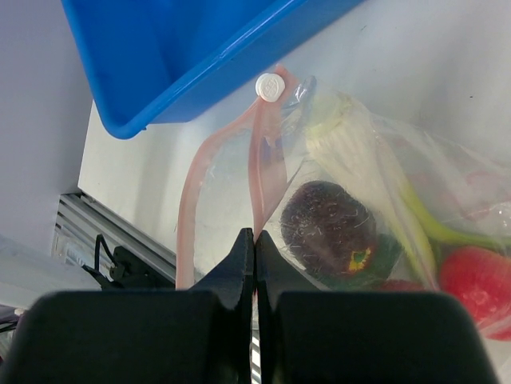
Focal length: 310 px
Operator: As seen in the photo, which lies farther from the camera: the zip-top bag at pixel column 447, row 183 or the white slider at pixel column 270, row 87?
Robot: the zip-top bag
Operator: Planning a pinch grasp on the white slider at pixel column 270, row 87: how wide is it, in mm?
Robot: 16 millimeters
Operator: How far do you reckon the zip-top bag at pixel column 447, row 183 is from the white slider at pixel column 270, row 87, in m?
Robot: 0.24 meters
